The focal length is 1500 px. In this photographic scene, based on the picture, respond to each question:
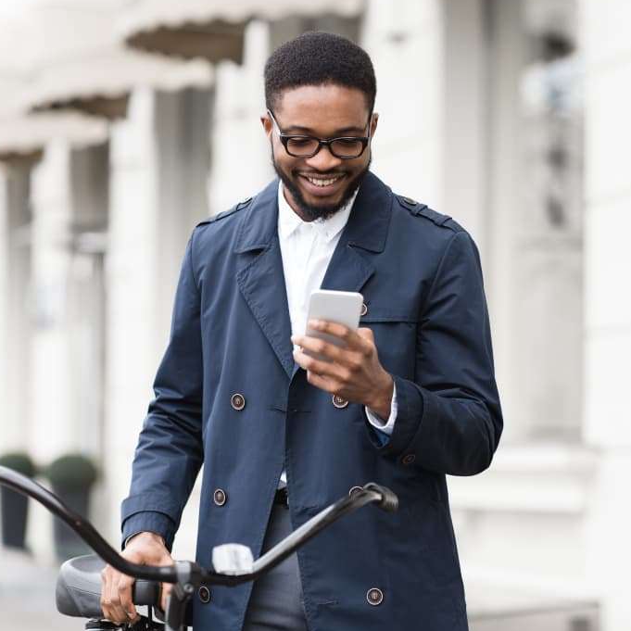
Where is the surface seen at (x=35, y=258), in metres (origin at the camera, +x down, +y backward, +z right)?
(-0.64, -16.58, -3.09)

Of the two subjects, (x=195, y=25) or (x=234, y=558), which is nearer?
(x=234, y=558)

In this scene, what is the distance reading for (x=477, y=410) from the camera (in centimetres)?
223

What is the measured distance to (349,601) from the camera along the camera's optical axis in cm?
225

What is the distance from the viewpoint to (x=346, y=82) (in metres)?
2.17

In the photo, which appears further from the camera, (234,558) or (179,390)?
(179,390)

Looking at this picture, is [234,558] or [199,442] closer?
[234,558]

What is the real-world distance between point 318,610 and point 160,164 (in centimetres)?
1030

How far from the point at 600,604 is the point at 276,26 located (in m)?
5.16

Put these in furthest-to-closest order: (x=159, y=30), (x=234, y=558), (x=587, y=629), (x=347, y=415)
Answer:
(x=159, y=30), (x=587, y=629), (x=347, y=415), (x=234, y=558)

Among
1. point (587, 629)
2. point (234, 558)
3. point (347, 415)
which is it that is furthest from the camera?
point (587, 629)

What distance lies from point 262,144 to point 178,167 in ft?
6.64

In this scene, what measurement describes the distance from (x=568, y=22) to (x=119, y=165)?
6.13 m

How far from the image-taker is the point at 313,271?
2406mm

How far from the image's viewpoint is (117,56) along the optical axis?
12011 mm

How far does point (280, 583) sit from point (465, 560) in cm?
528

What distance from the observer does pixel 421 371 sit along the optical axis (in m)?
2.30

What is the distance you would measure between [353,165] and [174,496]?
62 centimetres

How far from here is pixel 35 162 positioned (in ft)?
52.4

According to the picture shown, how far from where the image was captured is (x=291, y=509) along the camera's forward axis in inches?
89.5

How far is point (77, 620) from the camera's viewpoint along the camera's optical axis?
9.53 metres

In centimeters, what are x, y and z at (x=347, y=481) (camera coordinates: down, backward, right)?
(25, -225, 5)

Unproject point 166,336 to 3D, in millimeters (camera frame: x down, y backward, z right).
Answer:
(177, -12464, -1240)
